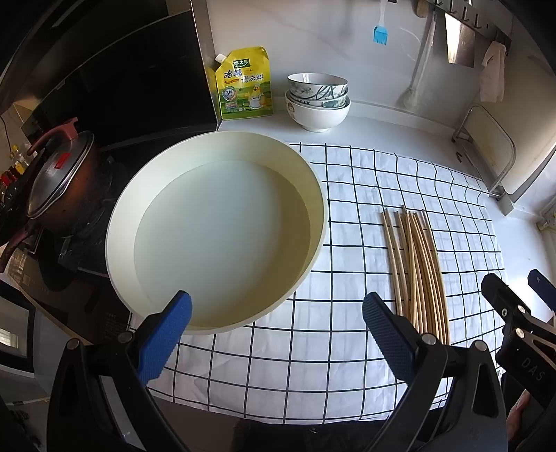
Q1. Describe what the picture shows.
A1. Black robotic grippers reach toward a kitchen counter where a large cream basin and several wooden sticks rest on a white cloth with a dark grid pattern.

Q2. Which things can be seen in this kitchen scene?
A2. Basin, chopsticks, bowls, yellow pouch, lidded pot, checkered cloth

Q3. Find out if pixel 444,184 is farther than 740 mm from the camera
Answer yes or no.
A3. No

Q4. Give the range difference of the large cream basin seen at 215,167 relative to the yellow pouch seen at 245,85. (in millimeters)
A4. -70 mm

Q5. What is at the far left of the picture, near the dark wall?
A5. A reddish-brown pot with a lid

